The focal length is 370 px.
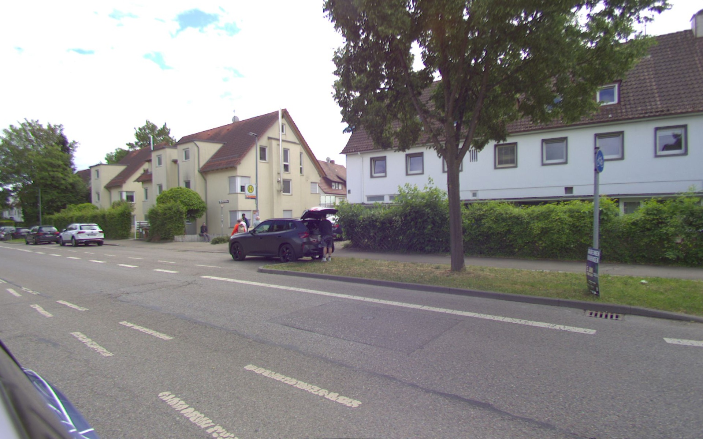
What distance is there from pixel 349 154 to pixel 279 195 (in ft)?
30.0

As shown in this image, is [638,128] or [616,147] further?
[616,147]

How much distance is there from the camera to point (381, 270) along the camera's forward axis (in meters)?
10.3

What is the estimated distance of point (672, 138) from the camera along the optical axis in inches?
835

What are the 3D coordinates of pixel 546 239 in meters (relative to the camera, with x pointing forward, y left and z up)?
(11.70, -6.44, -0.67)

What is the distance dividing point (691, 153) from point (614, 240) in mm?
11446

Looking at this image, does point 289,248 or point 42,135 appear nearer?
point 289,248

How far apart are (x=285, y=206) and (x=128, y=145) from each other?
37.0 metres

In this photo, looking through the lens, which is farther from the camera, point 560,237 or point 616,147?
point 616,147

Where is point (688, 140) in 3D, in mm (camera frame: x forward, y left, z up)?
(20798, -19487, 4322)

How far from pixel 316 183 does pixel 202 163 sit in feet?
36.4

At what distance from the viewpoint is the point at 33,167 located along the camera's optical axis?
1836 inches

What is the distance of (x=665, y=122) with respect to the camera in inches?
702

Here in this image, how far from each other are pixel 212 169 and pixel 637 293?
30.3 meters

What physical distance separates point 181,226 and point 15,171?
3906 cm

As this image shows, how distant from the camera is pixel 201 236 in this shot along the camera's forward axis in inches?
1114

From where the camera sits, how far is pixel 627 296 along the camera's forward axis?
253 inches

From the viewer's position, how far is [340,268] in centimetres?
1134

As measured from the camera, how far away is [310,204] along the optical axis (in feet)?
121

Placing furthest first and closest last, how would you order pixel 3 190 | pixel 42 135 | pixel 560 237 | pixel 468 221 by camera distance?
1. pixel 42 135
2. pixel 3 190
3. pixel 468 221
4. pixel 560 237

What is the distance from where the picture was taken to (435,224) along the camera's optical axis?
14.1 meters

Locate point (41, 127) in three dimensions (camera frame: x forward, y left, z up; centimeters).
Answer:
(4945, 4119, 1196)

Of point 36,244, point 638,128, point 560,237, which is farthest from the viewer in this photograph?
point 36,244
